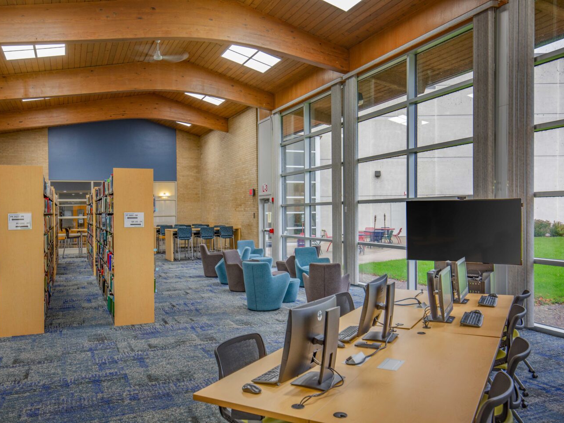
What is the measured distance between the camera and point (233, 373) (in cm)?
236

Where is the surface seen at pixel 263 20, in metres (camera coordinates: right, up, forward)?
(-0.32, 3.34, 7.58)

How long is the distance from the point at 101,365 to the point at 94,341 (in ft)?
3.04

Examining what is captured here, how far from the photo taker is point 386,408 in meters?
1.92

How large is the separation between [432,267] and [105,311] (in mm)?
5481

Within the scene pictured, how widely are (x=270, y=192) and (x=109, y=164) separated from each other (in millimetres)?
7679

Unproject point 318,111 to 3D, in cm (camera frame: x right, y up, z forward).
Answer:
(84, 229, 997)

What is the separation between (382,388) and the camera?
2.15 m

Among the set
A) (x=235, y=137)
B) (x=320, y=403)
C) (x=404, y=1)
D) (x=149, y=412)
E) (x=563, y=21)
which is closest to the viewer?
(x=320, y=403)

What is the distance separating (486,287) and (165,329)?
4.10 metres

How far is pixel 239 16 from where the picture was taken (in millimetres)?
7376

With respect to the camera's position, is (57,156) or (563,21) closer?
(563,21)

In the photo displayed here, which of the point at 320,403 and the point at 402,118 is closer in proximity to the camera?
the point at 320,403

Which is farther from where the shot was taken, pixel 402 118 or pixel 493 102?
pixel 402 118

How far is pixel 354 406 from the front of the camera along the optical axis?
1.94 meters

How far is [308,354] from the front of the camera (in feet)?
6.96

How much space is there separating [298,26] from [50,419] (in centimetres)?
703

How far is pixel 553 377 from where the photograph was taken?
3871mm

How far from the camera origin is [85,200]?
16.5 m

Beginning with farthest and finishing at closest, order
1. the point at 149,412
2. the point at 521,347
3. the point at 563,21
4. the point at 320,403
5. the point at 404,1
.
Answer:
the point at 404,1, the point at 563,21, the point at 149,412, the point at 521,347, the point at 320,403

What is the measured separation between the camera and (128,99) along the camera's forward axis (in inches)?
555

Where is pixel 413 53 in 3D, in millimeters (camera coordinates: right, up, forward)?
(2147, 2581, 7147)

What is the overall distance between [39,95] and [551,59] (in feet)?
32.1
